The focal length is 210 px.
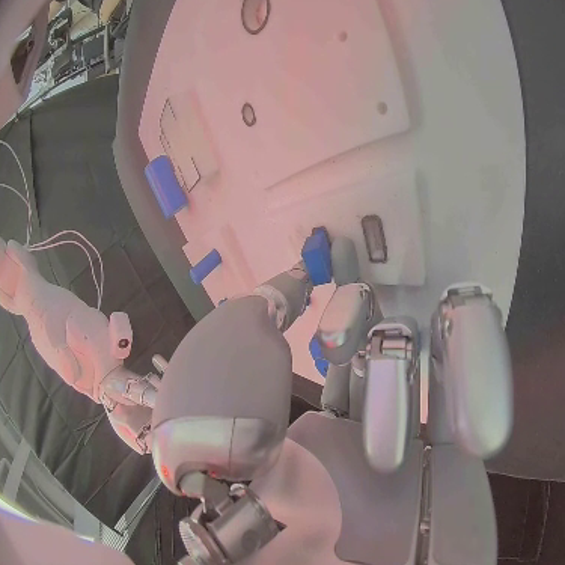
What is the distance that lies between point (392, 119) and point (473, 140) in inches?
1.43

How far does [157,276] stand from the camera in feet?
3.237

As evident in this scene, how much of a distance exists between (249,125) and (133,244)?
1.020 metres

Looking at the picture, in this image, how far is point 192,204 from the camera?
24.3cm

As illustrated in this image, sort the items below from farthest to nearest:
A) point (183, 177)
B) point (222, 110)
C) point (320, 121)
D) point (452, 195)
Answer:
point (183, 177) → point (222, 110) → point (320, 121) → point (452, 195)

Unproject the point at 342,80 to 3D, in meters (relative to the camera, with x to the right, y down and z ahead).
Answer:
(0.024, -0.074, 0.073)

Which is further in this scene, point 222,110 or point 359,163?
point 222,110

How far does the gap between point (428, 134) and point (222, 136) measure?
14.2cm

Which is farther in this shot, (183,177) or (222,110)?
(183,177)

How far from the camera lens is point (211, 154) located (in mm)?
164

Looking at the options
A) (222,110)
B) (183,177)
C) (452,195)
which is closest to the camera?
(452,195)

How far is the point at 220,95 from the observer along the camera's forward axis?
12.3 centimetres

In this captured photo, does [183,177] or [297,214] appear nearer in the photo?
[297,214]

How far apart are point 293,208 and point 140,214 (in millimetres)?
533

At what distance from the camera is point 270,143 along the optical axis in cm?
11.7

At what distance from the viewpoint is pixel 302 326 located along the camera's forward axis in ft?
0.728

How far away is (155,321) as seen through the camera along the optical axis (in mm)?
993

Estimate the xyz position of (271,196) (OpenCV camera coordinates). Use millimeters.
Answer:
(-9, -51, 147)

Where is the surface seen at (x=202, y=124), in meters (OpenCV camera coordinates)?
(-0.071, -0.108, 0.152)

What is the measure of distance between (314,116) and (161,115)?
15.9 cm

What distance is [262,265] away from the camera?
0.667 feet

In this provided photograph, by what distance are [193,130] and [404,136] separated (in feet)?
0.521

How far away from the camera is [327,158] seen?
99 millimetres
